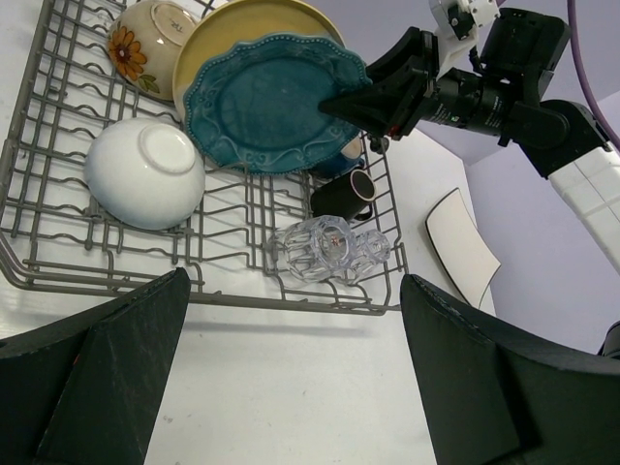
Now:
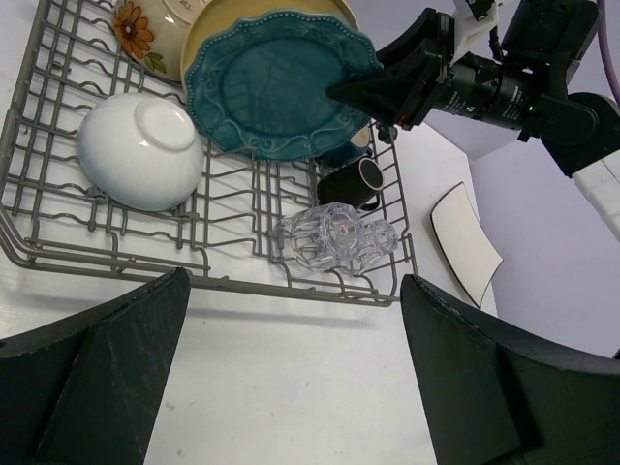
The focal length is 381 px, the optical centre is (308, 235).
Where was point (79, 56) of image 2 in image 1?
[75, 80]
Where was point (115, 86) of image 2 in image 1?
[110, 108]
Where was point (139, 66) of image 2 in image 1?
[134, 87]
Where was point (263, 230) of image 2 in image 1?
[258, 242]
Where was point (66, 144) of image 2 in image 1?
[63, 166]
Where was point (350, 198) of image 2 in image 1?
[343, 208]
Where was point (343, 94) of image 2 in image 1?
[334, 108]
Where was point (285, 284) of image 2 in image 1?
[279, 296]
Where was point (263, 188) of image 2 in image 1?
[257, 201]
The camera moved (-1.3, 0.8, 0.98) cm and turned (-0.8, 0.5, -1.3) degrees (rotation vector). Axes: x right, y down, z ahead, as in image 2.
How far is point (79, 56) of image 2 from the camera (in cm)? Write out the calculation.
Match in image 1: (75, 80)
Lens distortion: small
Corrected for the turn = (75, 80) rotated by (0.8, -0.5, 1.3) degrees = (73, 68)
Disparity in y = 68 − 56 = 12 px
Pixels from centre = 68 − 235 = -167 px
Depth = (focal length × move down − pixels from centre × move ahead) / disparity = (381 × 0.8 − (-167) × 0.98) / 12 = (304.8 − (-163.66)) / 12 = 468.46 / 12 = 39.0 cm
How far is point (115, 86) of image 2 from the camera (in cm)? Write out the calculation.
Match in image 1: (110, 108)
Lens distortion: small
Corrected for the turn = (110, 108) rotated by (0.8, -0.5, 1.3) degrees = (108, 97)
Disparity in y = 97 − 86 = 11 px
Pixels from centre = 97 − 235 = -138 px
Depth = (focal length × move down − pixels from centre × move ahead) / disparity = (381 × 0.8 − (-138) × 0.98) / 11 = (304.8 − (-135.24)) / 11 = 440.04 / 11 = 40.0 cm
